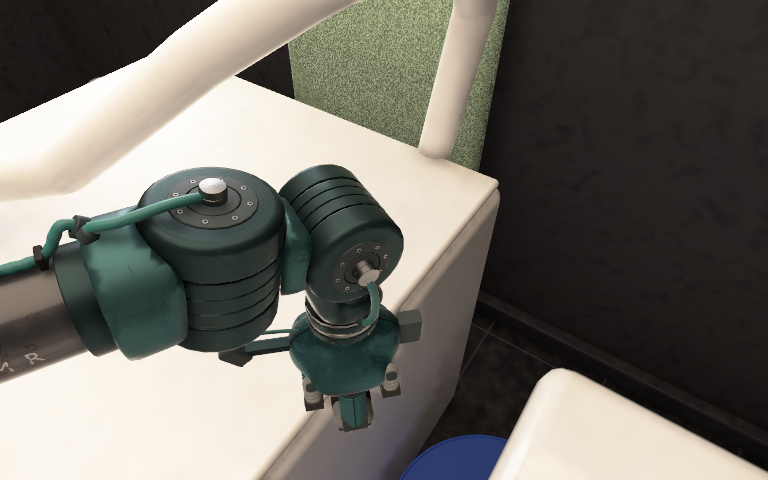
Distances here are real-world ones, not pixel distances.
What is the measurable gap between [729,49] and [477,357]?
43.89 inches

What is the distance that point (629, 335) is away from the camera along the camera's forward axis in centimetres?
152.6

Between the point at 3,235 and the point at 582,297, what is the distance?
145.1 centimetres

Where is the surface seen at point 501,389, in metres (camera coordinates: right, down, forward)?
(0.379, 0.482, 1.610)

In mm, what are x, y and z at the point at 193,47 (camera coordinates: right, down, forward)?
(-201, -204, 528)

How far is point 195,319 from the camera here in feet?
0.937

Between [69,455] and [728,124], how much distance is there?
1.268 metres

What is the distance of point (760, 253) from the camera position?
1148 millimetres

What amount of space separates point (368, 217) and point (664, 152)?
106.3 centimetres

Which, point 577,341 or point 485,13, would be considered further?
point 577,341

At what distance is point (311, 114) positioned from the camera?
1.125 meters

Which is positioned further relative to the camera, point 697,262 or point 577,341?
point 577,341

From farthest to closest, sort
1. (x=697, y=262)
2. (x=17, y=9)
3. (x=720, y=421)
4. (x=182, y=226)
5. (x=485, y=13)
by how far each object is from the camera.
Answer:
(x=17, y=9) → (x=720, y=421) → (x=697, y=262) → (x=485, y=13) → (x=182, y=226)

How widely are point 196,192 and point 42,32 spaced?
2735 mm

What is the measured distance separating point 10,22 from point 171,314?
106.67 inches

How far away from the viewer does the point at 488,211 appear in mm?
954

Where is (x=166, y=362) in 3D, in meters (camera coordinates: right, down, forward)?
(-0.299, 0.168, 0.687)

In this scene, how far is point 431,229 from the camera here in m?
0.872

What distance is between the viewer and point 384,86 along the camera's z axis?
1.341 metres

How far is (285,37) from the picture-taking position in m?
0.518

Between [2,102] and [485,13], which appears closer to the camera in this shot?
[485,13]

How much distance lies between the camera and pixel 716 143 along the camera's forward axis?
1.061 meters

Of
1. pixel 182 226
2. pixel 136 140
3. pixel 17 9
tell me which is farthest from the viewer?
pixel 17 9
